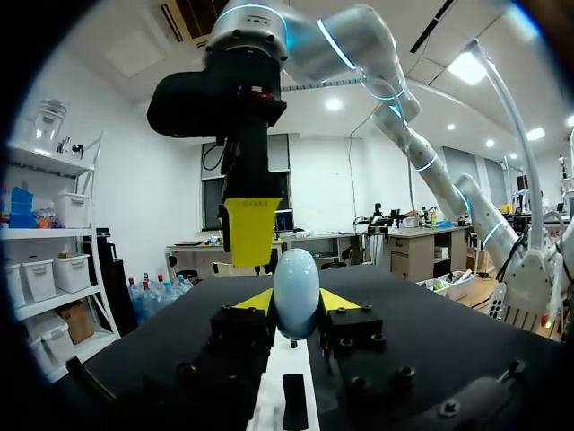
the spot at (x=352, y=118) vs the case at (x=296, y=291) farther: The spot at (x=352, y=118).
range the case at (x=296, y=291) to the spot at (x=416, y=236): 1.94 m.
lens-to-spot at (x=402, y=177) distance: 2.84 m.
the spot at (x=302, y=210) z-depth: 2.97 m.
measured depth of the spot at (x=416, y=236): 1.60 m.
straight-line distance the spot at (x=433, y=274) to the spot at (x=137, y=247): 3.43 m.
